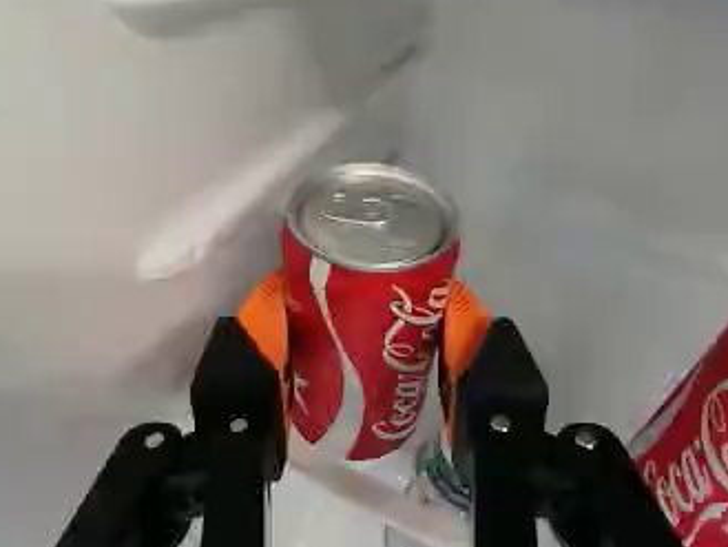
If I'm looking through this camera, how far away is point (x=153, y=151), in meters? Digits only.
0.149
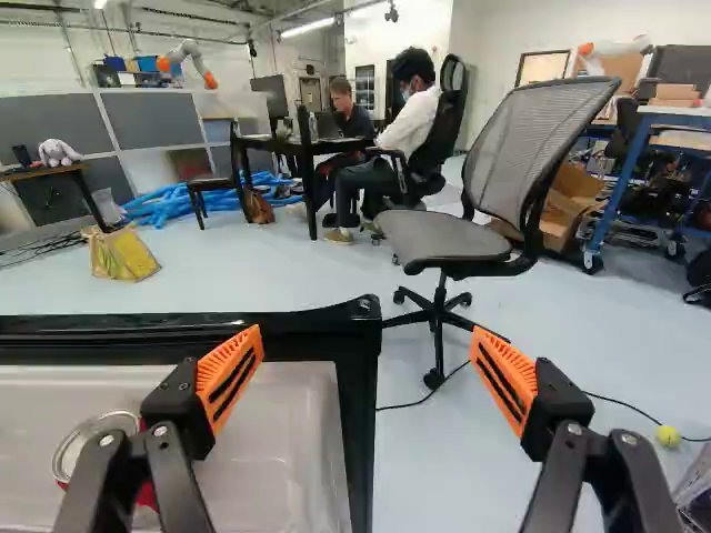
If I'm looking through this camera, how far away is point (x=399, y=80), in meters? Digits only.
1.615
